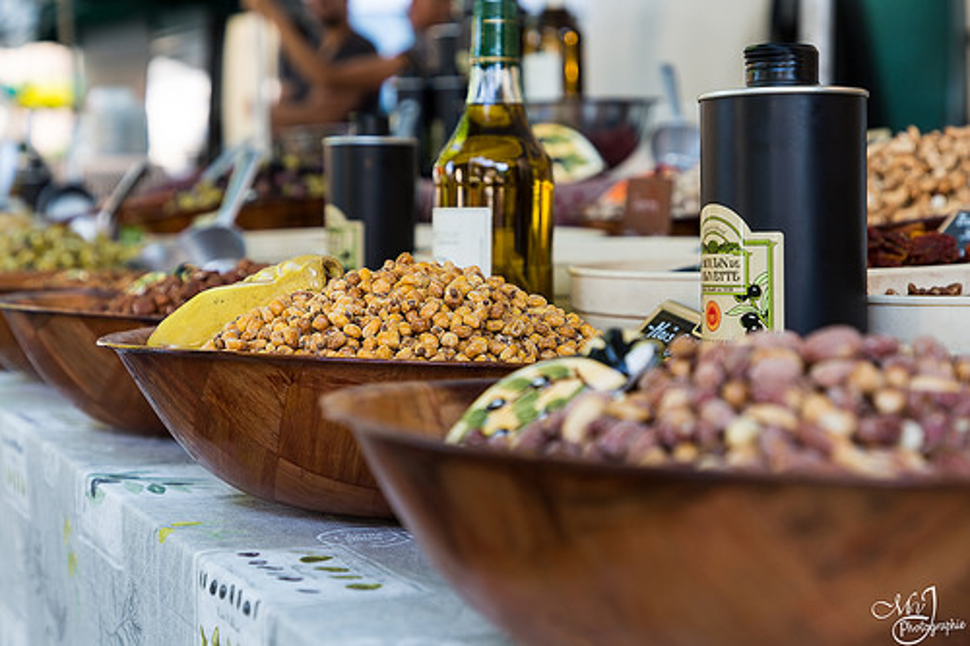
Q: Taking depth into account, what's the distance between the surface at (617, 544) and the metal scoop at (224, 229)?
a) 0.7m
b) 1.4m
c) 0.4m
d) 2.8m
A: b)
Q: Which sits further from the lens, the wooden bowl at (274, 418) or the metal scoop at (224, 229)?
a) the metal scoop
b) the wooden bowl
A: a)
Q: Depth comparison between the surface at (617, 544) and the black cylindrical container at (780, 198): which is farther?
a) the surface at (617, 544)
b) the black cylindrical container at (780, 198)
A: b)
